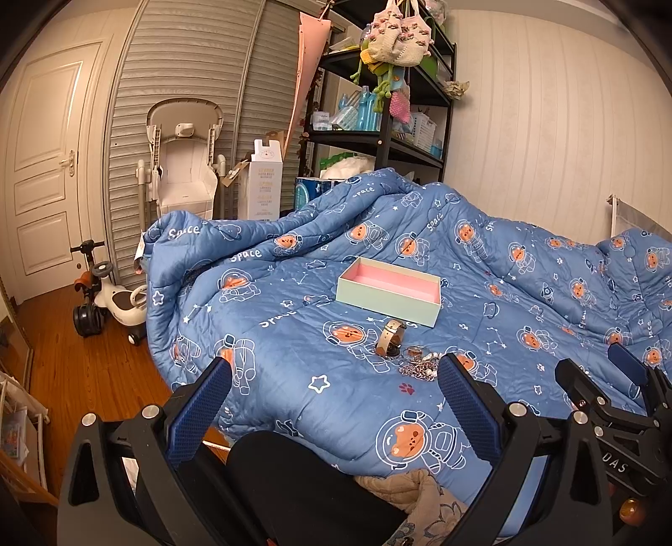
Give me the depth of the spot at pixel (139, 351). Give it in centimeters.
98.9
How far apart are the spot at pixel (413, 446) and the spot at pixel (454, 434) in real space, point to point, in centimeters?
5.4
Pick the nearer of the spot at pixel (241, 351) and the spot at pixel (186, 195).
spot at pixel (241, 351)
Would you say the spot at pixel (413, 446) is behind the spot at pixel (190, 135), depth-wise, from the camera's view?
no
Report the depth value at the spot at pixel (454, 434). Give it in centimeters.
23.6
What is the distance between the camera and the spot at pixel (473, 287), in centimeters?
64.4
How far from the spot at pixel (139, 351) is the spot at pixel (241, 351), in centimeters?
109.8
